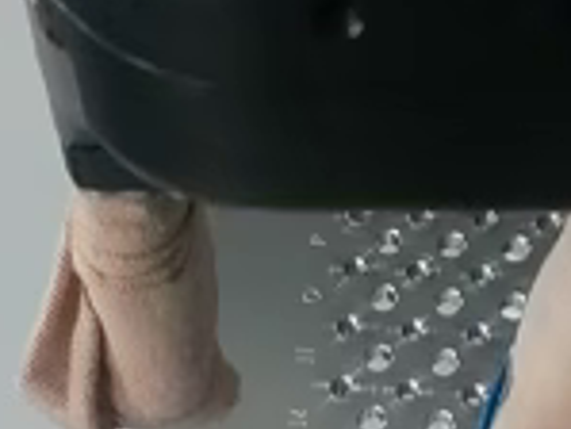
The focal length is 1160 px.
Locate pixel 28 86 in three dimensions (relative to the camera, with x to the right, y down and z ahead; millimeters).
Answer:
(-92, -46, 427)

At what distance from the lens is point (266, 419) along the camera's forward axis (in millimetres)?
348

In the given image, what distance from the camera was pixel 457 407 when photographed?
13.47 inches

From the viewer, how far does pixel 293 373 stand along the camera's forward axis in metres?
0.354

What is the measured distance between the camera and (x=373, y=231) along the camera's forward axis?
37.5cm

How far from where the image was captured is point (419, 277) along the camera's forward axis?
365 mm

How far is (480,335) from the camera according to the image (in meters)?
0.355

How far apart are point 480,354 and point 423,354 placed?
1.7 centimetres

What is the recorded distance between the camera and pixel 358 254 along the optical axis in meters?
0.372

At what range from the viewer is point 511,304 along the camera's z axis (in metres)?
0.357

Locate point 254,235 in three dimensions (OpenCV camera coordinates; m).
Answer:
(-0.010, 0.007, 0.380)

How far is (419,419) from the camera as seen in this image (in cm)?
34.2

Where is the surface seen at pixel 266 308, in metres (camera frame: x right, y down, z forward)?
(-0.006, 0.030, 0.366)
